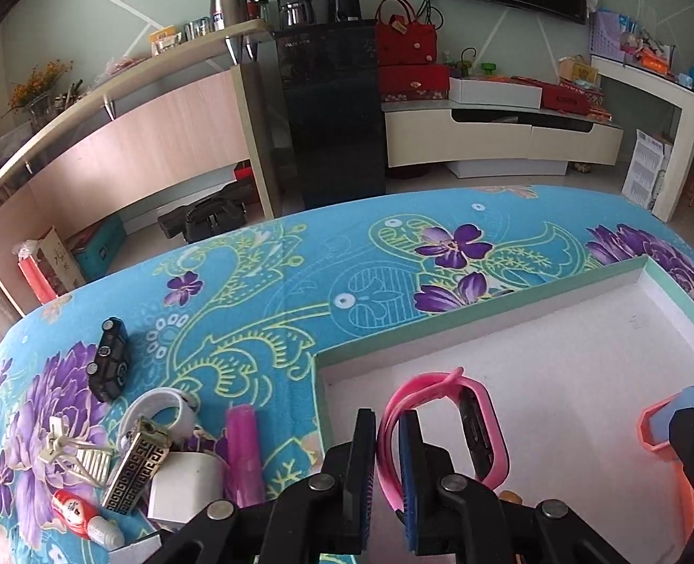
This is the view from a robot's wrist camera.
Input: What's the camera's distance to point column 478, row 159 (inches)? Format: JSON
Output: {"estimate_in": 50.9}
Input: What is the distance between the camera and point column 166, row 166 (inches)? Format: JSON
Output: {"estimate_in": 46.6}
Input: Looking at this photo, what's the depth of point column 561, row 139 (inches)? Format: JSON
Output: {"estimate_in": 46.7}
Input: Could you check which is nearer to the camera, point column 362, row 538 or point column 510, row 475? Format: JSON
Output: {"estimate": "point column 362, row 538"}
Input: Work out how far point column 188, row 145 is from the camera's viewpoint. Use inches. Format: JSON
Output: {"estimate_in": 45.4}
